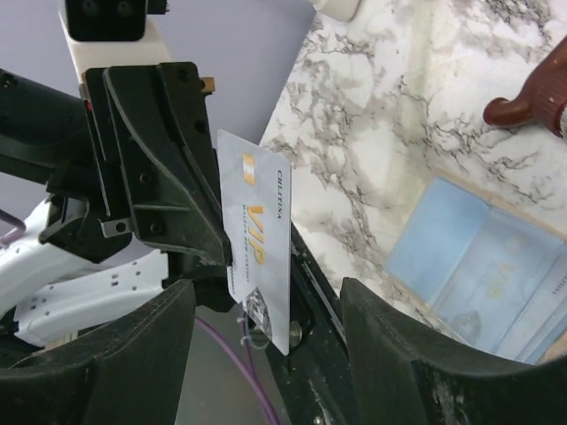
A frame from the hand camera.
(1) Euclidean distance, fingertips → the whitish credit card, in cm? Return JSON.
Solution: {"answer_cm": 4.3}
